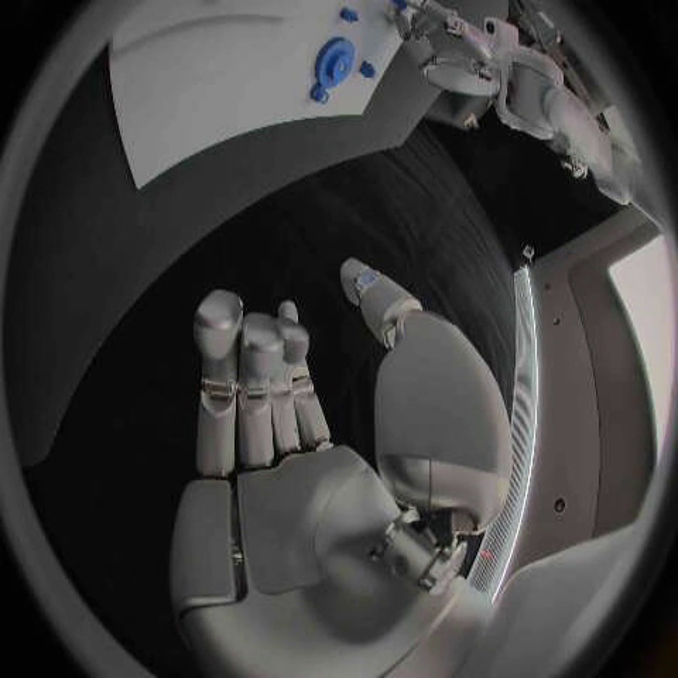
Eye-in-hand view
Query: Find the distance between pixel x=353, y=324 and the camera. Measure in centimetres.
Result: about 64.3 centimetres
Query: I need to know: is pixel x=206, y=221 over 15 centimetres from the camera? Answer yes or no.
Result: yes
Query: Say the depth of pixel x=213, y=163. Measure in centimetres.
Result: about 16.4 centimetres
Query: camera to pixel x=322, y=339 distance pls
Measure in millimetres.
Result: about 578 millimetres
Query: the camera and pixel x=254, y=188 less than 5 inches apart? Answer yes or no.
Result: no
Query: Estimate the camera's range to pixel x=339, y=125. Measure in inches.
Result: about 11.2 inches
